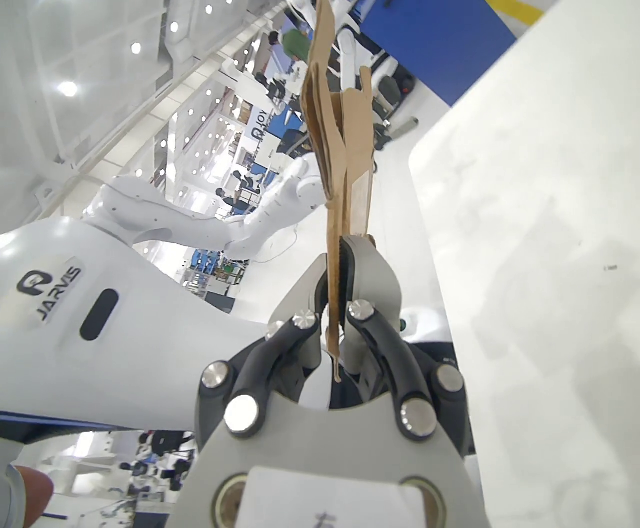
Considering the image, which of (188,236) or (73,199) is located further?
(73,199)

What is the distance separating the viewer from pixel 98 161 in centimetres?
453.6

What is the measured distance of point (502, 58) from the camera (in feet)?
1.555

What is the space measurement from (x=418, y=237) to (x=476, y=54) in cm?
94.5

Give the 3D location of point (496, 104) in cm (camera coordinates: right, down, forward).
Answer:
(32.6, -28.3, 45.1)

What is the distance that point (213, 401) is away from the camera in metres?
0.065

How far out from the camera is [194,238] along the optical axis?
1.695 feet

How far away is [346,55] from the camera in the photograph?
6.589ft

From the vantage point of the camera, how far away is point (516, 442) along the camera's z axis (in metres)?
0.254

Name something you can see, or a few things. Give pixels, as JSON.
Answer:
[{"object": "carton", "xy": [345, 150]}]

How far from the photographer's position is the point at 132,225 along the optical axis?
1.383ft

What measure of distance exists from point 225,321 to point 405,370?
18.10 inches

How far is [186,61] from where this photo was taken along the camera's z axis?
201.98 inches

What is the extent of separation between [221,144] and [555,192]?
6.894 m

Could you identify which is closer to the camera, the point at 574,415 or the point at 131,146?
the point at 574,415

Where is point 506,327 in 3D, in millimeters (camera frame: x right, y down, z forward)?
(234, 99, 308)

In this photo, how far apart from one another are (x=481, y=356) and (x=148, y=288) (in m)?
0.493

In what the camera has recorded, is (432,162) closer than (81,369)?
No
